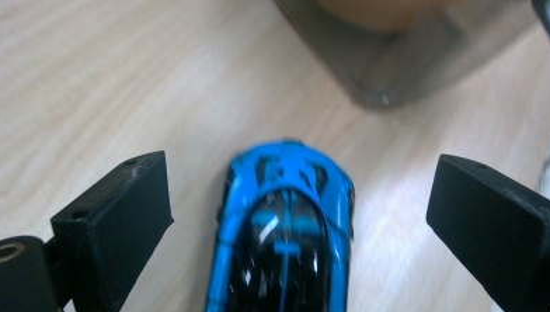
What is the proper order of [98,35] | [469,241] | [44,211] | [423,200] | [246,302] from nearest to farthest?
1. [469,241]
2. [246,302]
3. [44,211]
4. [423,200]
5. [98,35]

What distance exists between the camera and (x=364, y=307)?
157 millimetres

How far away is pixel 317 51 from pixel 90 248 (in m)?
0.20

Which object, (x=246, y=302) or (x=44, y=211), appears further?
(x=44, y=211)

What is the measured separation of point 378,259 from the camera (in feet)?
0.55

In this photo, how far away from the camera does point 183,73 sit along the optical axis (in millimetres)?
202

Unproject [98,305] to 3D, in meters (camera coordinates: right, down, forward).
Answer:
(-0.038, 0.032, 0.064)

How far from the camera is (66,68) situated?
195 mm

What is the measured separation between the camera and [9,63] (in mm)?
192

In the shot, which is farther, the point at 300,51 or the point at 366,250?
the point at 300,51

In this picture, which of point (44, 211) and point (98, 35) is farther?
point (98, 35)

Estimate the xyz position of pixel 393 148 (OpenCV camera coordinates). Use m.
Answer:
(0.076, -0.005, 0.196)

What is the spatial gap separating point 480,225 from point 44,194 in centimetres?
19.7

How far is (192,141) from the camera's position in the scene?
0.18 metres

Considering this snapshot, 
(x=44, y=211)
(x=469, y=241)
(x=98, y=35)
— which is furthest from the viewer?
(x=98, y=35)

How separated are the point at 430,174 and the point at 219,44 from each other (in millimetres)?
165

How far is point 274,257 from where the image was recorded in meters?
0.14

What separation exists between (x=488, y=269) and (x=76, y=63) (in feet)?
0.78

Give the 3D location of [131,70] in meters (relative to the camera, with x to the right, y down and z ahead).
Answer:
(-0.095, -0.056, 0.199)

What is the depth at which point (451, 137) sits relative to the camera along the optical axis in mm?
204

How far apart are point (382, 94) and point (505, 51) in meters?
0.12

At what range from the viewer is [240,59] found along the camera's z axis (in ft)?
0.69

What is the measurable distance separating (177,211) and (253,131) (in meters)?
0.07
